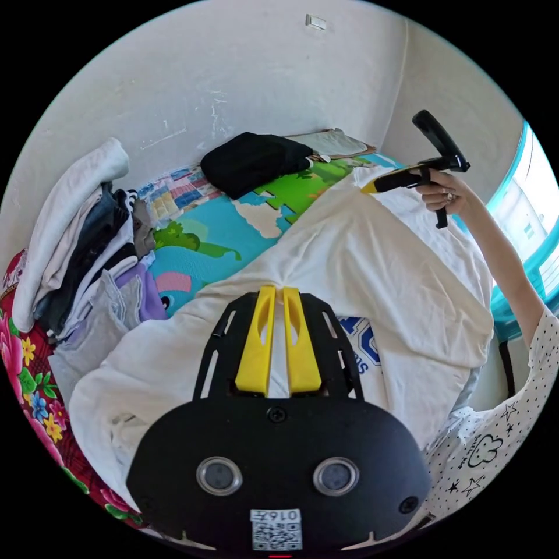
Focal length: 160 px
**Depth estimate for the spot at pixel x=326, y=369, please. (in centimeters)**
Roughly 6.5 centimeters.

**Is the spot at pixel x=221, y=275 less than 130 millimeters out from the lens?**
No.

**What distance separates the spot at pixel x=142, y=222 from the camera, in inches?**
Roughly 11.5 inches.

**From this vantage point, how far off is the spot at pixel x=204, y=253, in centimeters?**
Roughly 30.2 centimeters.

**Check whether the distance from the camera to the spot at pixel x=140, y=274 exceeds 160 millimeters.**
Yes.

